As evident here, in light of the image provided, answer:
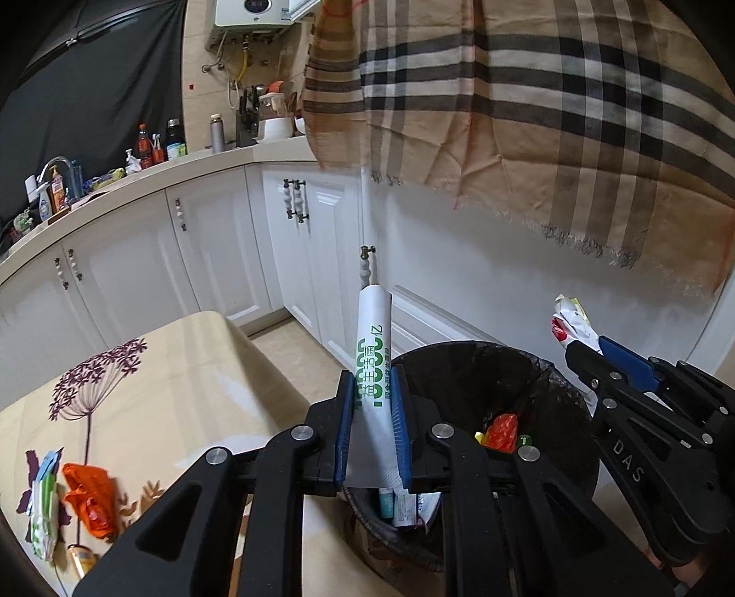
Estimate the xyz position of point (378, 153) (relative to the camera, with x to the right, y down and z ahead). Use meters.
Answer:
(0.010, -0.221, 0.360)

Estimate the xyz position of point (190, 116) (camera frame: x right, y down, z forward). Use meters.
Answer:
(-0.914, -0.969, 0.952)

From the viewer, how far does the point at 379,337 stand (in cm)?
13.1

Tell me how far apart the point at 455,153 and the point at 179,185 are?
887mm

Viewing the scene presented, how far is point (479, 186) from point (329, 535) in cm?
32.2

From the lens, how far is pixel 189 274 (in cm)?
87.6

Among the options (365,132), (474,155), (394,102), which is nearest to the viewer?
(474,155)

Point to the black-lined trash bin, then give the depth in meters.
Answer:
[496, 381], 0.349 meters

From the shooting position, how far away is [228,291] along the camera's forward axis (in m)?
1.022

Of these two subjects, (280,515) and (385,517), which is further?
(385,517)

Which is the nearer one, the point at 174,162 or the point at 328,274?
the point at 328,274

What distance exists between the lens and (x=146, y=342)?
0.239 meters

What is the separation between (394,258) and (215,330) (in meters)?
0.352

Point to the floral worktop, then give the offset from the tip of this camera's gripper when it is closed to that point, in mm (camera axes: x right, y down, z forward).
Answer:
(152, 368), offset (-214, 24, 79)

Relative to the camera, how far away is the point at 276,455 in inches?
2.51

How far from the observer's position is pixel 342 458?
7.0 cm

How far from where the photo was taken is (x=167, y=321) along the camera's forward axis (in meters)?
0.879

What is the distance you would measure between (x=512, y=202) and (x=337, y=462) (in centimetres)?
28.1

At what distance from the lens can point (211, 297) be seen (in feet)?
3.218

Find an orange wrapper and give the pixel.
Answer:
(90, 498)
